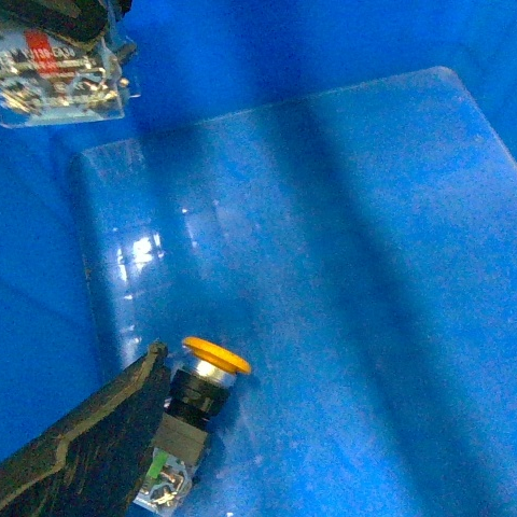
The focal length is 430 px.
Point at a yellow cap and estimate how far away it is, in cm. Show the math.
Location: (209, 352)
Opposite edges: (183, 339), (249, 372)
Apparent size = √((249 − 183)² + (372 − 339)²) = 74 px
Real size ≈ 3.7 cm
Depth = focal length × real size ÷ apparent size = 430 × 3.7 ÷ 74 = 21.5 cm
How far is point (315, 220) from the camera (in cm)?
29.2
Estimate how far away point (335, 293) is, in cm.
27.2
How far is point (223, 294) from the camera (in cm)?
27.0
